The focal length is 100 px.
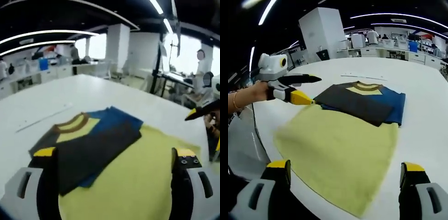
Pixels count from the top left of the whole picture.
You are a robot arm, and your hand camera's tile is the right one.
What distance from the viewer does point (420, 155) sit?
138 millimetres

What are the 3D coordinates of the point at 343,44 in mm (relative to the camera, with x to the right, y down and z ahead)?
(122, -1803, 2197)

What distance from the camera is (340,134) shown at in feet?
0.819

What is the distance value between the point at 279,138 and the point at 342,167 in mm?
251

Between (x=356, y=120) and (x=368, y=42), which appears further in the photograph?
(x=368, y=42)

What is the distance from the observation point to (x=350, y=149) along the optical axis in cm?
20.9

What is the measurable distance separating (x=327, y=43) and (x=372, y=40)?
2300mm

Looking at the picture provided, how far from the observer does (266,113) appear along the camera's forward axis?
497 millimetres

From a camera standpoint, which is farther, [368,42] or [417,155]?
[368,42]

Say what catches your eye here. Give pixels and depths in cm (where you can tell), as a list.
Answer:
- thin pale strip [362,77]: 50.6 cm
- garment [362,103]: 32.1 cm
- table [440,128]

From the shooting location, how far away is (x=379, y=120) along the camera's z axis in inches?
9.65

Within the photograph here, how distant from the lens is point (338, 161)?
0.191m

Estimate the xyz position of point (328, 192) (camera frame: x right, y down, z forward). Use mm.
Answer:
(-22, 162, 140)

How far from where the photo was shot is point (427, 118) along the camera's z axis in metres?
0.200

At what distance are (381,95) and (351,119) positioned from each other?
0.487ft

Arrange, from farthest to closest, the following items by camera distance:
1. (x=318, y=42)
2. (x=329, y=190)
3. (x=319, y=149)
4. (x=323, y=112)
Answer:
(x=318, y=42)
(x=323, y=112)
(x=319, y=149)
(x=329, y=190)

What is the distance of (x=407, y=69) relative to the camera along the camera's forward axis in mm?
513

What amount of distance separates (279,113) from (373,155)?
1.509ft
